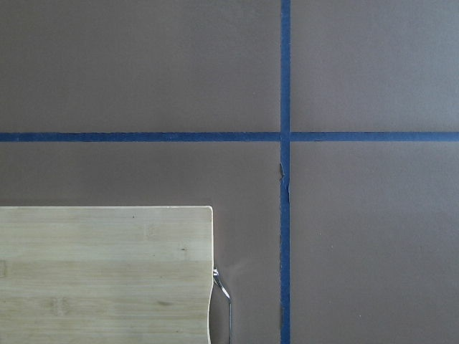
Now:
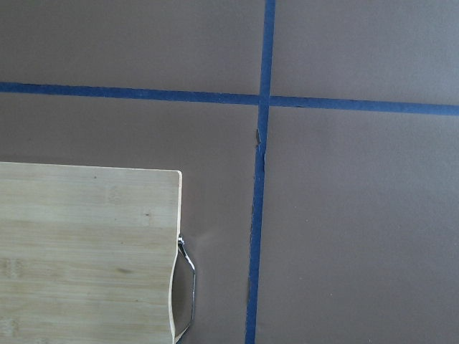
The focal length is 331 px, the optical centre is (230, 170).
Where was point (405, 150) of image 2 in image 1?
[419, 175]
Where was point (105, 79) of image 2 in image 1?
[138, 125]
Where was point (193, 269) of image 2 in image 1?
[229, 297]
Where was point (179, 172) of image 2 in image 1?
[210, 207]
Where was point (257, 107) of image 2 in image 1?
[278, 143]
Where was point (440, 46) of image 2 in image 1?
[445, 78]
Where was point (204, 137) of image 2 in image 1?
[232, 174]
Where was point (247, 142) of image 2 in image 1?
[271, 176]
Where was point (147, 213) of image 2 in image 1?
[183, 248]
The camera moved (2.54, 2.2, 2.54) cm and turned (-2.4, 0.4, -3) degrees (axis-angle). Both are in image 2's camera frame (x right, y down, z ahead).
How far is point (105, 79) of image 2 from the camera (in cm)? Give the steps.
Same point in image 1: (138, 125)
Lens distortion: small
With the camera's turn undone = (138, 125) rotated by (2.4, -0.4, 3) degrees = (138, 106)
Disparity in x = 138 - 105 = 33 px
Pixels from centre = 138 - 230 = -92 px
Depth = (focal length * move right - pixels from centre * move ahead) / disparity = (331 * 2.54 - (-92) * 2.54) / 33 = (840.74 - (-233.68)) / 33 = 1074.42 / 33 = 32.6 cm
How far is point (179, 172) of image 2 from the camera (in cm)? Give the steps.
Same point in image 1: (210, 207)
Lens distortion: small
With the camera's turn undone = (210, 207) rotated by (2.4, -0.4, 3) degrees = (206, 192)
Disparity in x = 206 - 179 = 27 px
Pixels from centre = 206 - 230 = -24 px
Depth = (focal length * move right - pixels from centre * move ahead) / disparity = (331 * 2.54 - (-24) * 2.54) / 27 = (840.74 - (-60.96)) / 27 = 901.7 / 27 = 33.4 cm
